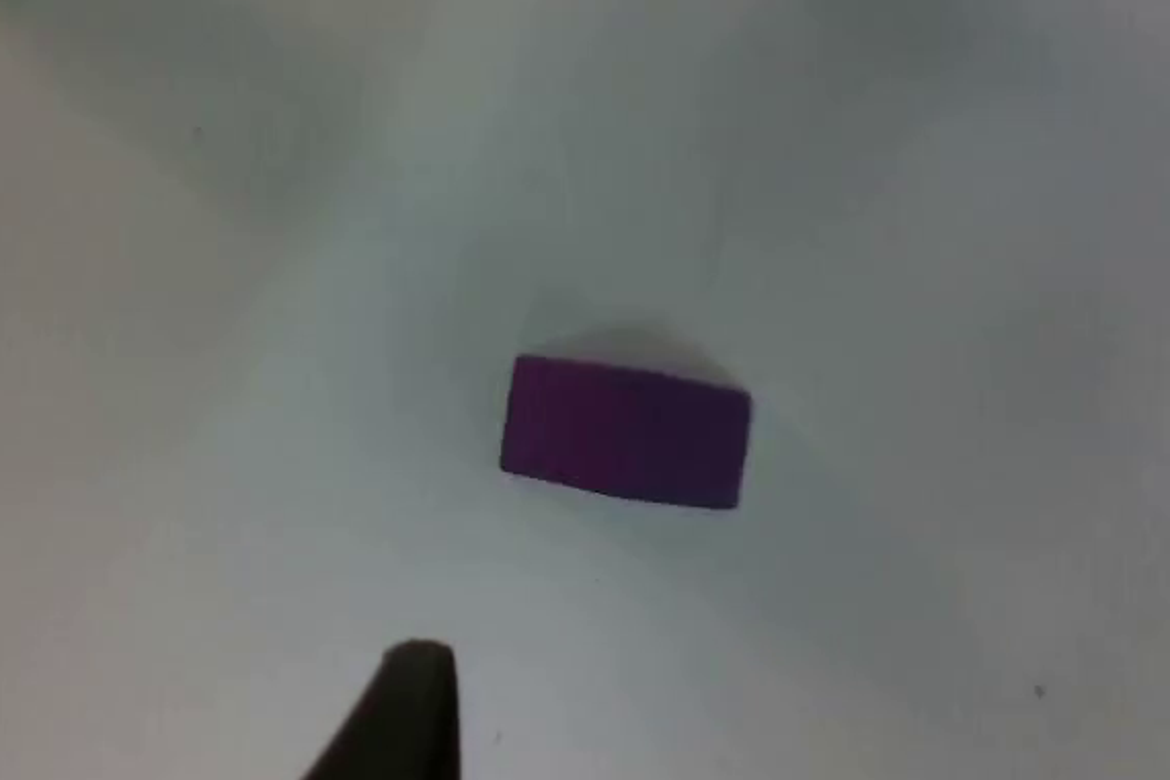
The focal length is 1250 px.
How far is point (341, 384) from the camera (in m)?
0.305
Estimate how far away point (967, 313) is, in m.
0.303
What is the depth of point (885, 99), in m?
0.305
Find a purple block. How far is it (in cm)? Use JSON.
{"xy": [629, 434], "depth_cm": 27.5}
